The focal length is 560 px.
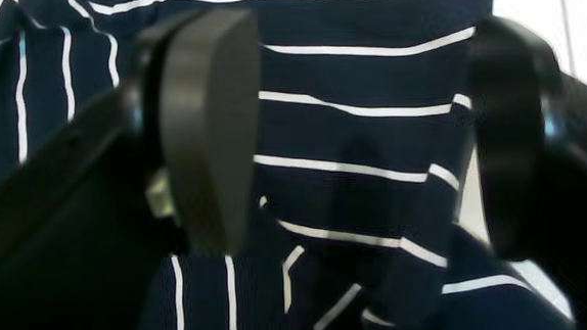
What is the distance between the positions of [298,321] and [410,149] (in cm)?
8.4

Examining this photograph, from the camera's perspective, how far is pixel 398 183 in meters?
0.21

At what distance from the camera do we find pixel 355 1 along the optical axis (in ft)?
0.75

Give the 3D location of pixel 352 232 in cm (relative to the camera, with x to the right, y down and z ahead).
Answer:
(2.4, 2.6, 22.0)

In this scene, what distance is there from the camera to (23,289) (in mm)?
67

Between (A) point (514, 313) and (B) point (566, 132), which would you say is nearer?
(B) point (566, 132)

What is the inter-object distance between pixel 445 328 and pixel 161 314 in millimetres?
129

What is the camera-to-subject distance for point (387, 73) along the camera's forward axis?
0.22 metres

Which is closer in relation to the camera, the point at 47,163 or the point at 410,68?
the point at 47,163

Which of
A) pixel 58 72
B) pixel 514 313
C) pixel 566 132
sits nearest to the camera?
pixel 566 132

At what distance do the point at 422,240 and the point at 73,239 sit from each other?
139mm

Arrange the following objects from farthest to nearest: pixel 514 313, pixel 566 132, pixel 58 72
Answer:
pixel 58 72
pixel 514 313
pixel 566 132

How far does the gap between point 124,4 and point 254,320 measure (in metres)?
0.15

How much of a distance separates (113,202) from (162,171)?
1.0cm

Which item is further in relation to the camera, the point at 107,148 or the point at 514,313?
the point at 514,313

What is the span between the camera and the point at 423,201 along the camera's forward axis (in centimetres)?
19.4

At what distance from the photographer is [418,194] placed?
0.21 m

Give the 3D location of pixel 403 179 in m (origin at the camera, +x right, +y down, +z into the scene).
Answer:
(0.043, 0.005, 0.215)

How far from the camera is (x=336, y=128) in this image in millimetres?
225

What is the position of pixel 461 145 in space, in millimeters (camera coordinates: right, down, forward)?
(61, -7, 196)

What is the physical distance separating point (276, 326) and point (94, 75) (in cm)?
14.7

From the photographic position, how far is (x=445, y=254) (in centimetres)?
19.5

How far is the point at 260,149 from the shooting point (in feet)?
0.76
